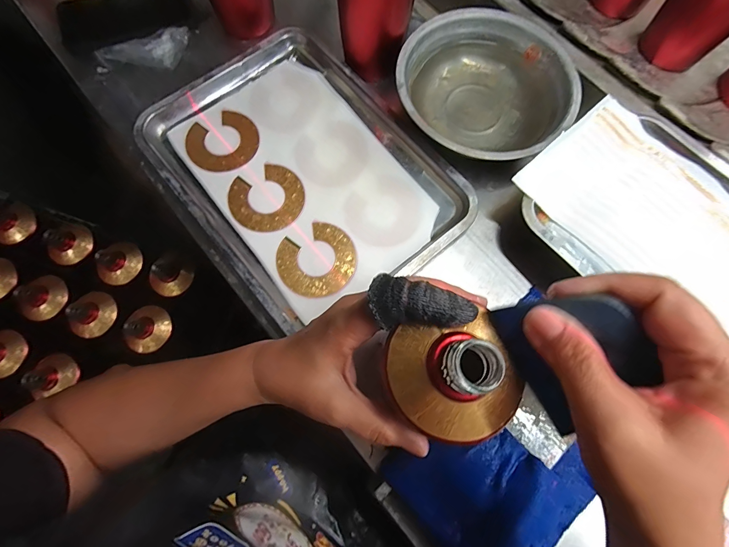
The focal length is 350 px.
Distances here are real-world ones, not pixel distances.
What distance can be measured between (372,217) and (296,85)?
20.0 cm

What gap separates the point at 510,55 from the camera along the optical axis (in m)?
0.429

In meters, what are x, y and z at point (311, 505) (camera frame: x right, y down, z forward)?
(-0.049, 0.214, 0.322)

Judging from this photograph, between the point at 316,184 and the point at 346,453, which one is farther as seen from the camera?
the point at 316,184

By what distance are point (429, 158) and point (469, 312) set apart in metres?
0.273

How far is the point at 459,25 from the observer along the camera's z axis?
0.422m

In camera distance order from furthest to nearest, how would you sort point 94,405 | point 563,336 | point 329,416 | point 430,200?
1. point 430,200
2. point 94,405
3. point 329,416
4. point 563,336

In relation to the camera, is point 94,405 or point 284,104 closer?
point 94,405

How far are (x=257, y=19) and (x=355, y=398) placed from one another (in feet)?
1.575

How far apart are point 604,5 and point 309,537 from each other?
0.699 m

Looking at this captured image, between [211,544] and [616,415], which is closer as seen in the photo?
[616,415]

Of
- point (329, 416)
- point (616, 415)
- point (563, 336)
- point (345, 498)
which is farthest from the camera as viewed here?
point (345, 498)

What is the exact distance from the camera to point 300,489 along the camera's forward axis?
324mm

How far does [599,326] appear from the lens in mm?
164

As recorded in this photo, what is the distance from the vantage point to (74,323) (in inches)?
21.94

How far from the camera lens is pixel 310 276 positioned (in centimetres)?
37.3

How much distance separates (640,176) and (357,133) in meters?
0.309

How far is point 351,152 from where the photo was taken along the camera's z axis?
0.419m

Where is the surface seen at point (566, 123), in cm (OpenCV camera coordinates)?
(21.8, -16.2, 37.7)

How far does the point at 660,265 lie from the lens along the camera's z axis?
337 millimetres

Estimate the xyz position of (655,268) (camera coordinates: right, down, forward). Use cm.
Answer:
(28.1, -0.5, 33.6)

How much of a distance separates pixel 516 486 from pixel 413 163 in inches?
13.39

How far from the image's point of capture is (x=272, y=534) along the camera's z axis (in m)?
0.265
